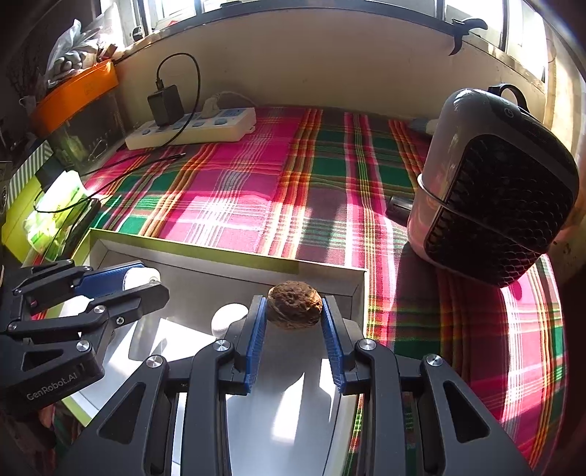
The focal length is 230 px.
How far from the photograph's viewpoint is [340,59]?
0.874ft

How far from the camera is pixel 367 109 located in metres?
0.329

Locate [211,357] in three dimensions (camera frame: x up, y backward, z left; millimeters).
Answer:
(-40, -71, 29)

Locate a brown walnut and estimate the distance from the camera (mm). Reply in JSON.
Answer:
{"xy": [295, 304], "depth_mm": 107}

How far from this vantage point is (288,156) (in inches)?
9.87

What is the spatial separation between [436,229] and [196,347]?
0.174 metres

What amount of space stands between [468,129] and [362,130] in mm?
245

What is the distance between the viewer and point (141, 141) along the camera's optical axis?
0.306 m

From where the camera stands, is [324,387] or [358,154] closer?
[324,387]

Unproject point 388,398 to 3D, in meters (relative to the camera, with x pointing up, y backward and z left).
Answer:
(-0.045, -0.051, -0.029)

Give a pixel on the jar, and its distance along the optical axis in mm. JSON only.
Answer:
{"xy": [141, 276], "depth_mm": 122}

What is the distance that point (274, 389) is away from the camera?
0.367 feet

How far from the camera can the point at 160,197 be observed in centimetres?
21.9

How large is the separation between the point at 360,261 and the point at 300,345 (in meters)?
0.076

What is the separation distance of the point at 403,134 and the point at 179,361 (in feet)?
1.238

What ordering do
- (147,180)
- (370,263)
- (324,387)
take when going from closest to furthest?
(324,387) → (370,263) → (147,180)

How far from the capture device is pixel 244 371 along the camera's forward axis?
7.0 cm

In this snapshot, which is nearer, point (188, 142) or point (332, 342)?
point (332, 342)

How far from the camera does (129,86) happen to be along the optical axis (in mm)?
321

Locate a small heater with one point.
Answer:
[498, 212]
